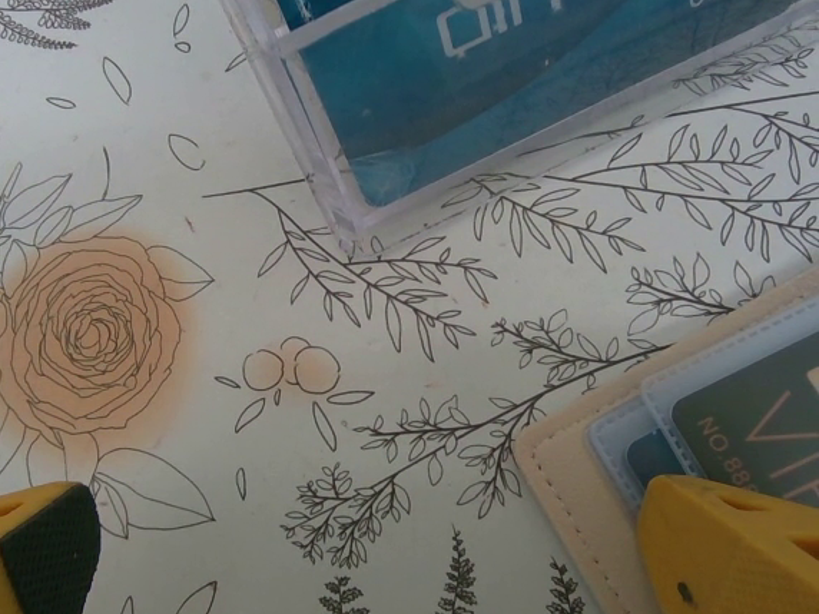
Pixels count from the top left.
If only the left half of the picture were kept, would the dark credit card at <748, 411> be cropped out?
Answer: Yes.
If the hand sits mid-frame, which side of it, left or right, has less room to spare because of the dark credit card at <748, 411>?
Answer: Right.
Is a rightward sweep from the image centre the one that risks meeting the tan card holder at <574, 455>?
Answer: Yes.
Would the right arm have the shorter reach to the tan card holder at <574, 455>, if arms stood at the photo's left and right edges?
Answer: Yes.
